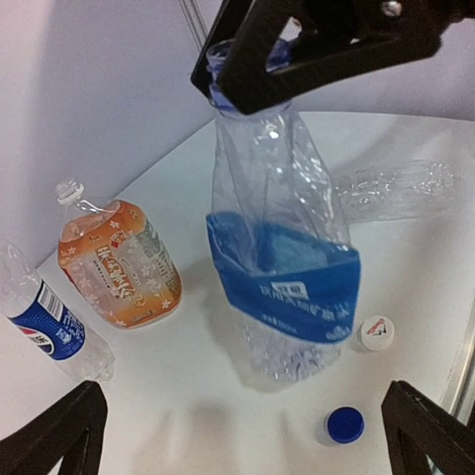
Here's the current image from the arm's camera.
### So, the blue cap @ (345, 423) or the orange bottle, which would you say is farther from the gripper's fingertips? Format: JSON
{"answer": "orange bottle"}

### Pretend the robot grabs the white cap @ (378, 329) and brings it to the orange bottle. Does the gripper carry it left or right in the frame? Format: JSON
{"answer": "left"}

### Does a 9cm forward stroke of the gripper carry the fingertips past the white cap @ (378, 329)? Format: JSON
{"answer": false}

